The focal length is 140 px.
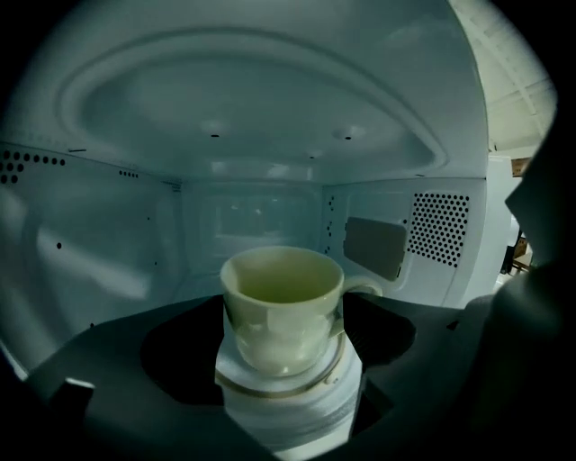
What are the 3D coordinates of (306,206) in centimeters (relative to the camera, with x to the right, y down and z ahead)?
(4.1, -4.8, 27.5)

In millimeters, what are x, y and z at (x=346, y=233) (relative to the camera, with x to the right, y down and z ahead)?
(101, 6, 217)

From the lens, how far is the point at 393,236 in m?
0.137

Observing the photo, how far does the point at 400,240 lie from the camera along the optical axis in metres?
0.128

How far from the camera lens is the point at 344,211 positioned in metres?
0.223

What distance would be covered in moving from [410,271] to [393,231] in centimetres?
4.9

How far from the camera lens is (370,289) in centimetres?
10.4

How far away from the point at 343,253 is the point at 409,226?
0.120 m

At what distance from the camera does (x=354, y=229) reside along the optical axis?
201mm

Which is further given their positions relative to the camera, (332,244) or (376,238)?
(332,244)

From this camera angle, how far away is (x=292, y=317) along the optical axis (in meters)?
0.071

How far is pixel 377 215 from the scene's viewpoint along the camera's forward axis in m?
0.160

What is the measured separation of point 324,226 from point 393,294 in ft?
0.586

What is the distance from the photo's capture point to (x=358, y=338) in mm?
72

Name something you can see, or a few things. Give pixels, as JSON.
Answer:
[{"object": "pale cup", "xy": [280, 298]}]

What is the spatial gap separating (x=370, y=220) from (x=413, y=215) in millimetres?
61
